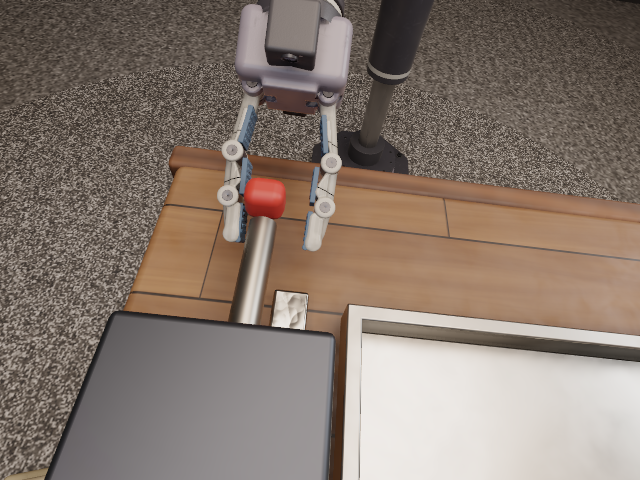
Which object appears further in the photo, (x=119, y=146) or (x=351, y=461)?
(x=119, y=146)

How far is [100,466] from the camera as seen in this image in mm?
125

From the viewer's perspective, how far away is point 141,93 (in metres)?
1.427

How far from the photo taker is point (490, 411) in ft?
0.862

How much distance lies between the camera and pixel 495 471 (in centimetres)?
24.3

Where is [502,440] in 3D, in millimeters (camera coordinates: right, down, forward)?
(130, 143, 253)

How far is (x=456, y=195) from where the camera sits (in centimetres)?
37.9

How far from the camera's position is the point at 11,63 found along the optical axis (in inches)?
56.83

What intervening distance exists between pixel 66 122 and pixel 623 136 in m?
2.310

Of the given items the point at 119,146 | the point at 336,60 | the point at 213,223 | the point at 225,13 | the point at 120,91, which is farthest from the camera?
the point at 225,13

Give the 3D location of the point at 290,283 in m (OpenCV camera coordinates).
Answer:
(-0.026, 0.038, 0.308)

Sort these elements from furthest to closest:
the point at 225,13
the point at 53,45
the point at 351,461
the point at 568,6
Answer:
the point at 568,6, the point at 225,13, the point at 53,45, the point at 351,461

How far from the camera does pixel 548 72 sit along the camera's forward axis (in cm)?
179.6

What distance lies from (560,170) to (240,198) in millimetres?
1584

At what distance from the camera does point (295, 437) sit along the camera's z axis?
0.444 feet

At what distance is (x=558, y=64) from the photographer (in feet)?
6.049

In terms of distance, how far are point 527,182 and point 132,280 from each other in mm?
1436

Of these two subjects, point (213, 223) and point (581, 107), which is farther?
point (581, 107)

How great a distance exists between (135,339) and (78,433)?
0.036 m

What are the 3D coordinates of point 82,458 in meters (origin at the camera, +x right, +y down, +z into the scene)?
(-0.084, 0.077, 0.126)

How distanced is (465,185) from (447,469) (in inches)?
10.66

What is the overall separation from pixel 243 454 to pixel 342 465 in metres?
0.108
